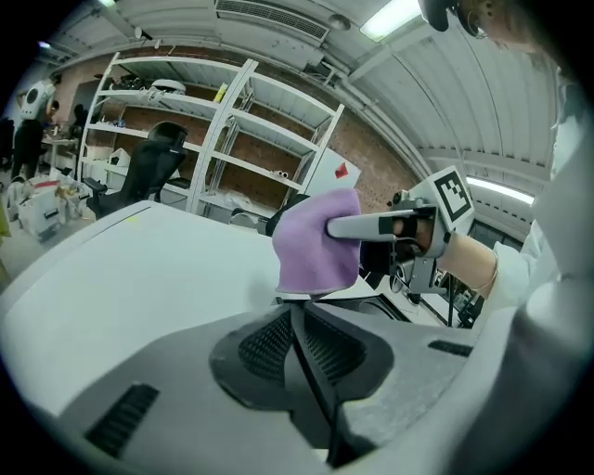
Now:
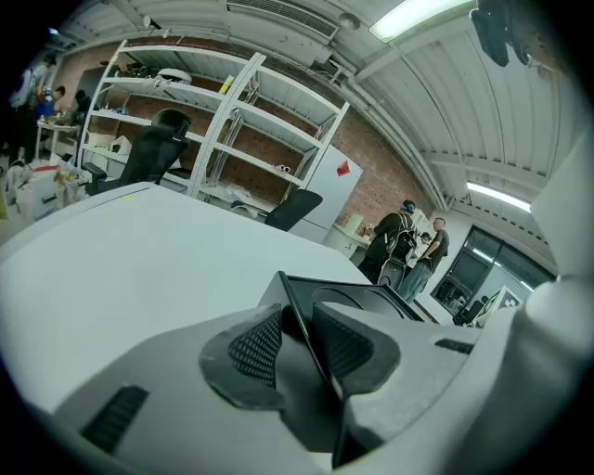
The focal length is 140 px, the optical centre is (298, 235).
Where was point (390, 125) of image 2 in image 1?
[386, 124]
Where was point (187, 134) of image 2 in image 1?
[185, 145]
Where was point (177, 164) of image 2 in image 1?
[176, 174]
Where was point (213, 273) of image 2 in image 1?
[218, 291]
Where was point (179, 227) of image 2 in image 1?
[182, 247]
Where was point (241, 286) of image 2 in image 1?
[244, 302]
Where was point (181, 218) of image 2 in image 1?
[183, 236]
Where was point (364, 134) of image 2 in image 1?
[360, 135]
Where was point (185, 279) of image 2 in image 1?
[192, 300]
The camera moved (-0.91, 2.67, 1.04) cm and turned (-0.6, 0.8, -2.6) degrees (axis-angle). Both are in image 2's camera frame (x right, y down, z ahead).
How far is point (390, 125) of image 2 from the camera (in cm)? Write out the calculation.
In image 1: (386, 124)
Lens distortion: too large to triangulate
Estimated depth ≈ 159.0 cm
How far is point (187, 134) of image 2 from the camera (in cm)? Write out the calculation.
In image 1: (185, 145)
Lens distortion: too large to triangulate
Estimated depth ≈ 89.9 cm
